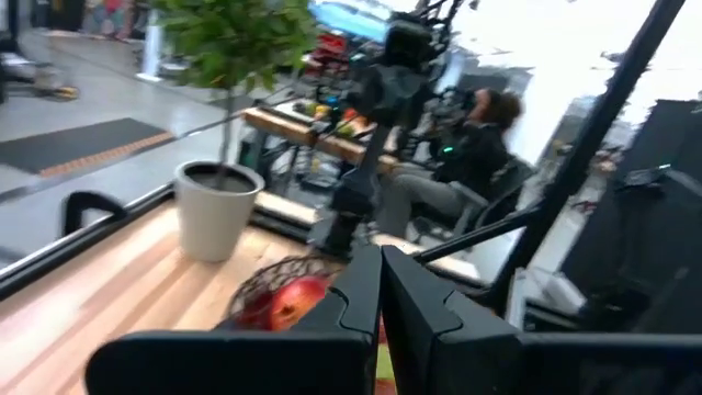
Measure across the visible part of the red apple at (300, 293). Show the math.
Physical size ~ 6.7 cm
Opposite edges: (270, 321), (319, 278)
Size in the image = sqrt((319 - 270)**2 + (321 - 278)**2) = 65 px
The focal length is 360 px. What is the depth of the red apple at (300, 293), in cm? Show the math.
Depth = focal length * physical size / size in the image = 360 * 6.7 / 65 = 37.1 cm
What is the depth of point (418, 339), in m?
0.068
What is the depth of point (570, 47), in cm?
433.6
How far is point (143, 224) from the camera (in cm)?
63.6
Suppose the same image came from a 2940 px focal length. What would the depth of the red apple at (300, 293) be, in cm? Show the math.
Depth = focal length * physical size / size in the image = 2940 * 6.7 / 65 = 303.0 cm
